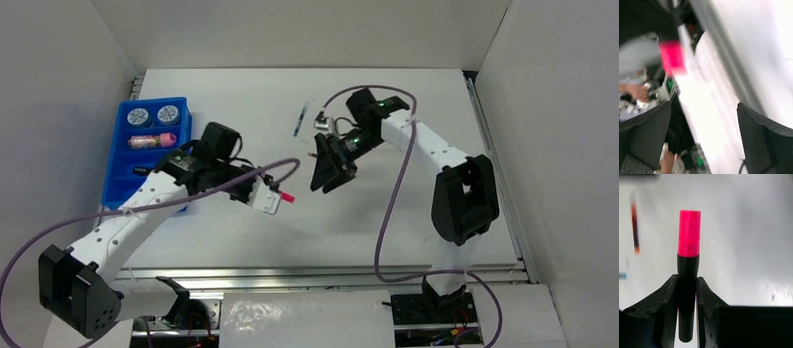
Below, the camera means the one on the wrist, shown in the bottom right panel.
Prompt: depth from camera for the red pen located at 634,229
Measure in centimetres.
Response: Around 39.1 centimetres.

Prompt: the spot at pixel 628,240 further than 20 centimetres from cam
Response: yes

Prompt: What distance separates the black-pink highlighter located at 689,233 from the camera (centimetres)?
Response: Somewhere near 11.8 centimetres.

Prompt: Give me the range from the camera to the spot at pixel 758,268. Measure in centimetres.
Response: It's roughly 29.6 centimetres from the lens.

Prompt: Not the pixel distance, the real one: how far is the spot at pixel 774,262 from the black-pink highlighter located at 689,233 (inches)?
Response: Close to 8.2 inches.

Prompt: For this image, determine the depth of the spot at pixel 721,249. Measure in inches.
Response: 12.5 inches from the camera.

